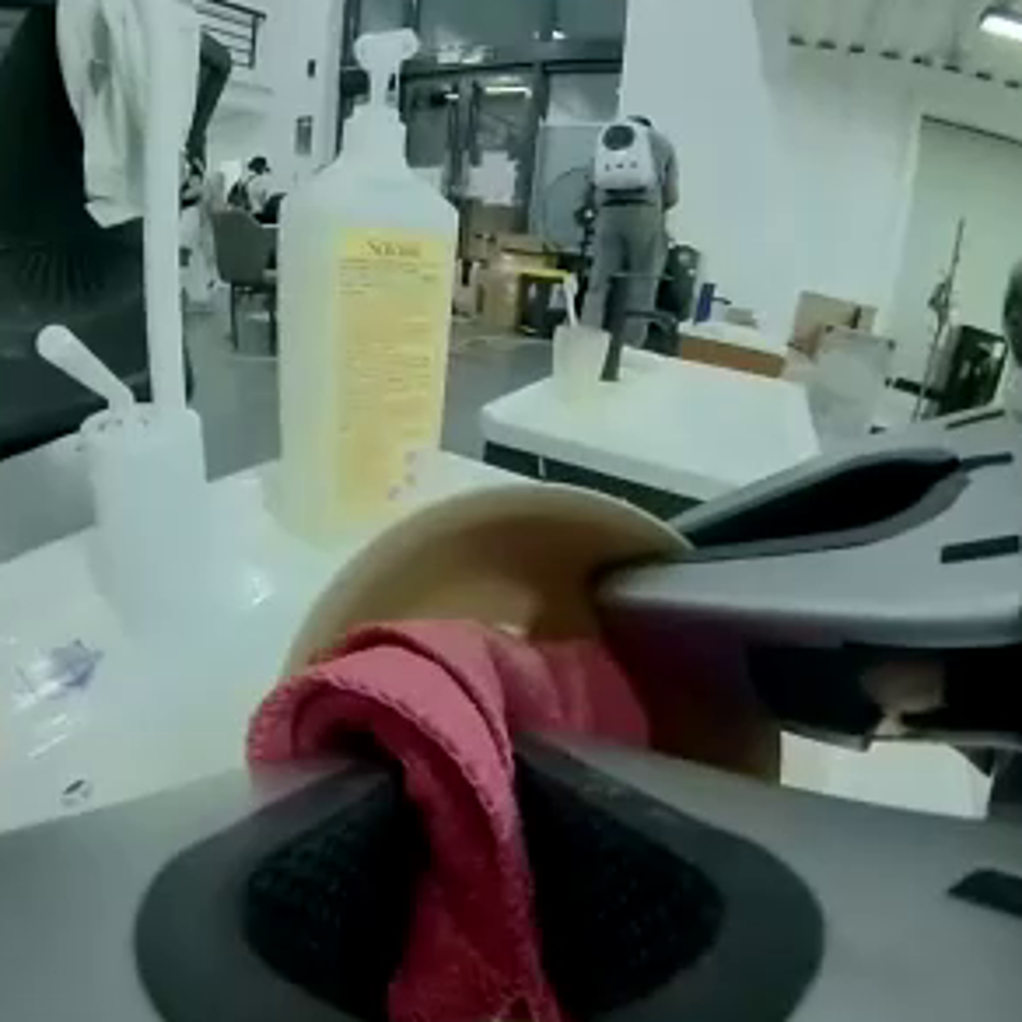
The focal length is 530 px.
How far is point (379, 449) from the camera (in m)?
0.331
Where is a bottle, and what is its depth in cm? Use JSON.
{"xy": [369, 232], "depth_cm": 27.1}
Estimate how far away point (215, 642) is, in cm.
26.1
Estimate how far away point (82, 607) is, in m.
0.252
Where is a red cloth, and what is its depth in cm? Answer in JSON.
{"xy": [439, 694], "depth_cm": 9.2}
